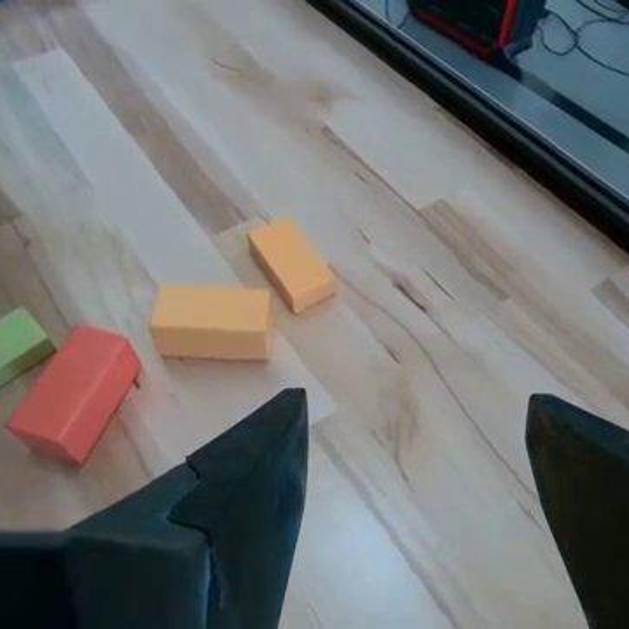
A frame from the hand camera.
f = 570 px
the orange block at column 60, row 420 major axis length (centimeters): 6
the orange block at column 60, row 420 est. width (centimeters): 4
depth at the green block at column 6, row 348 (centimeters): 30
